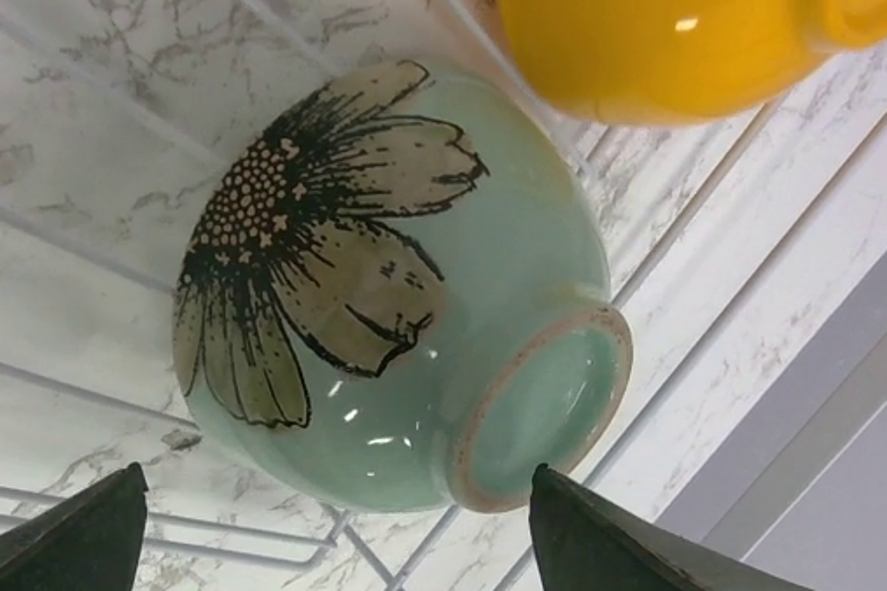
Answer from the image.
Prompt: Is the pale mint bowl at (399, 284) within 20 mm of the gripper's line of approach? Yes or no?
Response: No

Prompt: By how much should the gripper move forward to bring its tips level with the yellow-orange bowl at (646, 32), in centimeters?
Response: 6.3 cm

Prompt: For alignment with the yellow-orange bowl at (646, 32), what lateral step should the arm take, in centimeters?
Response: 6.4 cm right

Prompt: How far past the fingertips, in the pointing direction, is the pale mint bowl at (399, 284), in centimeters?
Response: 1.9 cm

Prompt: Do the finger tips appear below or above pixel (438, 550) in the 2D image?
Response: Above

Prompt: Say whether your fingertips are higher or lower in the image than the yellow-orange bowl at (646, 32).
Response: Lower

